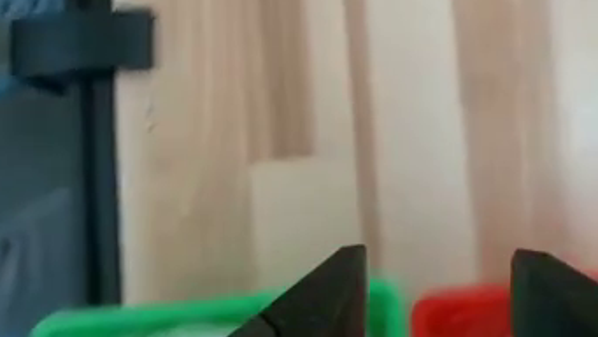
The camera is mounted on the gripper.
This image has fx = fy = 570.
Q: I need to point straight at the green basket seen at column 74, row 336. How much left/right, how much up/down, in cm?
A: 10.5 cm left, 5.2 cm down
Q: If the end effector travels 10 cm straight along where it's pointed, does it stop short of the green basket? (Y/N)
A: N
